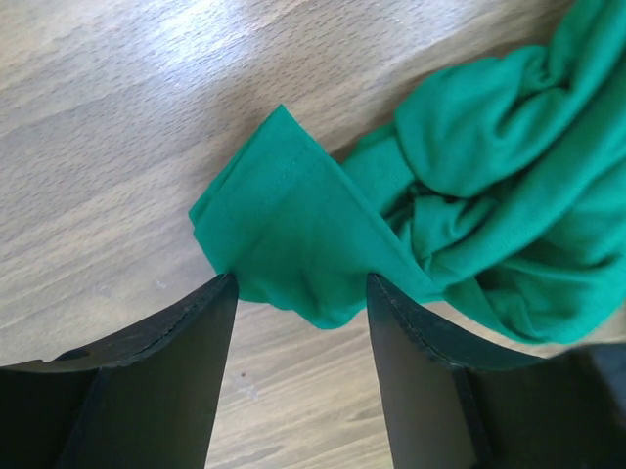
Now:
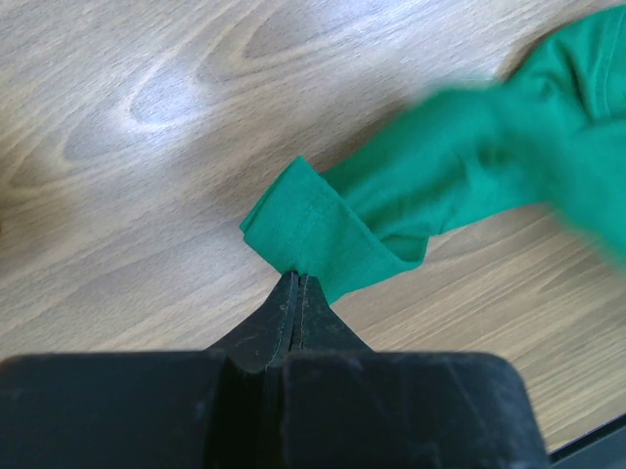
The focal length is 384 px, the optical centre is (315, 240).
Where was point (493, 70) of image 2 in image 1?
out of view
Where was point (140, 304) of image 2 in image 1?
[83, 175]
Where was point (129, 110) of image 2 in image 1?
out of view
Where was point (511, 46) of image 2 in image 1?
out of view
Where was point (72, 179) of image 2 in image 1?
out of view
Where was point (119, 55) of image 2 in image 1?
out of view
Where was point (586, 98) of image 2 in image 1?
out of view
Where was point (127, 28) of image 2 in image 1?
out of view
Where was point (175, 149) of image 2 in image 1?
out of view
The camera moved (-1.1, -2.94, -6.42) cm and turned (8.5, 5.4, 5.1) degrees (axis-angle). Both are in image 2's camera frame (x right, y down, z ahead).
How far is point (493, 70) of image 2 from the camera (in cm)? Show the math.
Same point in image 1: out of view, so can't triangulate
Estimated depth ≈ 19.4 cm
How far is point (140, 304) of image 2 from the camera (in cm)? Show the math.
Same point in image 1: (83, 175)
Lens distortion: small
With the camera's turn undone = (83, 175) rotated by (-8.5, -5.4, -5.1) degrees = (31, 254)
Shift in x = 31 − 140 = -109 px
Pixels from centre = 31 − 315 = -284 px
Depth = (focal length × move right − pixels from centre × move ahead) ÷ shift = (384 × (-1.1) − (-284) × (-6.42)) ÷ (-109) = (-422.4 − 1823.28) ÷ (-109) = -2245.68 ÷ (-109) = 20.6 cm
